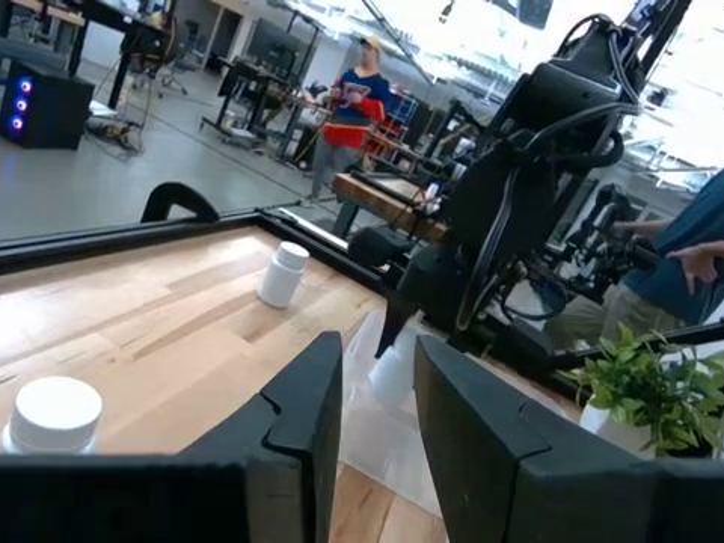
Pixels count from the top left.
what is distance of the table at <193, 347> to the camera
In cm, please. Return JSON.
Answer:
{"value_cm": 44.7}
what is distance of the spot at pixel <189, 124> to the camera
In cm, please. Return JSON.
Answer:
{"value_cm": 483.6}
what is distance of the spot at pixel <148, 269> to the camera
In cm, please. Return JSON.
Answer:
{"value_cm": 54.5}
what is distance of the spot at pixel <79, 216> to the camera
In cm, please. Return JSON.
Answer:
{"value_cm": 246.8}
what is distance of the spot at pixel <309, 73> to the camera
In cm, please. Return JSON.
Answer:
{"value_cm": 478.7}
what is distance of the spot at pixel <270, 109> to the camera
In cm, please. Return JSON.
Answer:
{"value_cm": 471.7}
